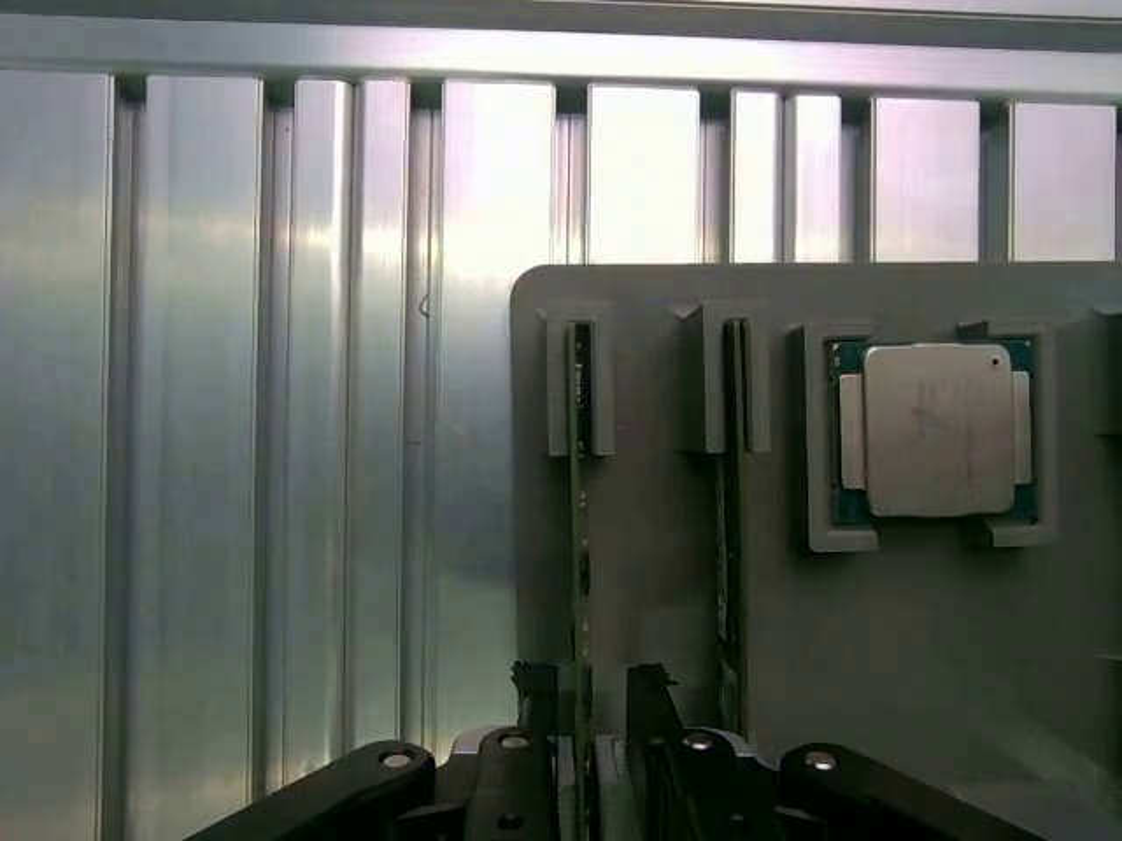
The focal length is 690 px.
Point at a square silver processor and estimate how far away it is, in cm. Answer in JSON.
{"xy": [940, 424], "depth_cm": 16.9}
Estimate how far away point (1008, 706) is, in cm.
18.3
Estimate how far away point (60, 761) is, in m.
0.179
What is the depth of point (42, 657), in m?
0.179
